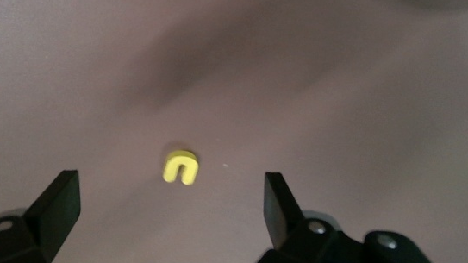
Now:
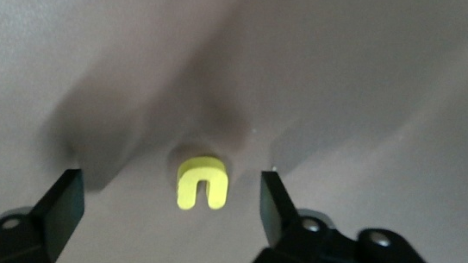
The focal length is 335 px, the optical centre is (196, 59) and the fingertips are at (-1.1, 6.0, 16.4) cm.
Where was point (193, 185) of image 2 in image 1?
[176, 167]
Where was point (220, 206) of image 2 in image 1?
[189, 183]
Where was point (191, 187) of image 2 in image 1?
[174, 168]
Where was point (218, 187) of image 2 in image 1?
[190, 170]
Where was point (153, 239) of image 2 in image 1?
[142, 199]
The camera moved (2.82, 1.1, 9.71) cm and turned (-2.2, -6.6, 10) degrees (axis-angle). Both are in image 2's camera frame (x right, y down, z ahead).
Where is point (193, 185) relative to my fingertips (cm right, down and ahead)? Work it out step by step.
In image 1: (176, 167)
Lens distortion: small
Without the rotation = (176, 167) rotated by (2.2, 6.6, -10) degrees = (232, 152)
Shift in x = 232 - 193 = 39 px
Pixels from centre = 232 - 196 = 36 px
Depth = (focal length · move right - pixels from centre · move ahead) / shift = (335 · 2.82 - 36 · 9.71) / 39 = (944.7 - 349.56) / 39 = 595.14 / 39 = 15.3 cm
Right of the camera = (x - centre x) · depth / focal length = (193 - 196) · 15.3 / 335 = -0.1 cm
Down from the camera = (y - centre y) · depth / focal length = (185 - 59) · 15.3 / 335 = 5.8 cm
From the fingertips = (right, down, depth) - fingertips = (-0.1, 5.8, 15.3) - (-1.1, 6.0, 16.4) = (1.0, -0.2, -1.1) cm
Between the fingers? yes
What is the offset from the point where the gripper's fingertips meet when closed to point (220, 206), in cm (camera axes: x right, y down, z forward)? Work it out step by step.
In image 1: (189, 183)
Lens distortion: small
Without the rotation = (189, 183) rotated by (2.2, 6.6, -10) degrees = (248, 166)
Shift in y = 166 - 206 = -40 px
Pixels from centre = 166 - 59 = 107 px
Depth = (focal length · move down - pixels from centre · move ahead) / shift = (335 · 1.1 - 107 · 9.71) / (-40) = (368.5 - 1038.97) / (-40) = -670.47 / (-40) = 16.8 cm
Right of the camera = (x - centre x) · depth / focal length = (220 - 196) · 16.8 / 335 = 1.2 cm
Down from the camera = (y - centre y) · depth / focal length = (206 - 59) · 16.8 / 335 = 7.4 cm
From the fingertips = (right, down, depth) - fingertips = (1.2, 7.4, 16.8) - (-1.1, 6.0, 16.4) = (2.3, 1.4, 0.4) cm
Between the fingers? maybe
